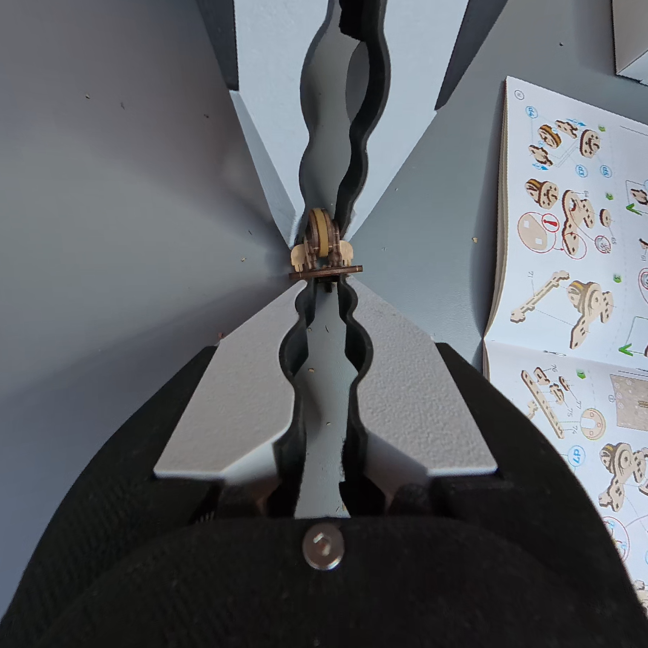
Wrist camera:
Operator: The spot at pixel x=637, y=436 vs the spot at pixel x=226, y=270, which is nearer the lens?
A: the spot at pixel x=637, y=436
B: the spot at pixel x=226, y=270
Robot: B: the spot at pixel x=226, y=270
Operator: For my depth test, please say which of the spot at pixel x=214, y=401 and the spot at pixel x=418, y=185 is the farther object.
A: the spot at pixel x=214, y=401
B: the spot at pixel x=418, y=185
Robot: B: the spot at pixel x=418, y=185
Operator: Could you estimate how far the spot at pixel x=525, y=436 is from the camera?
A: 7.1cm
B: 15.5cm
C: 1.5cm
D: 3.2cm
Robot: A: 7.1cm
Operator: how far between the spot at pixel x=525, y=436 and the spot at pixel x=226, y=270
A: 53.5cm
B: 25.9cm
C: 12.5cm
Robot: C: 12.5cm
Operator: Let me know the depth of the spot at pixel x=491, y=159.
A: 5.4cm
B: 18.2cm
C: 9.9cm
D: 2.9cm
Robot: B: 18.2cm
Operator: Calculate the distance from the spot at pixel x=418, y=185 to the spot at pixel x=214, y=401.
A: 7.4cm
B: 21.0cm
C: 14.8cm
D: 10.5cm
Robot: C: 14.8cm
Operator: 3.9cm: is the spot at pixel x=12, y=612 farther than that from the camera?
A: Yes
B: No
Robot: A: Yes
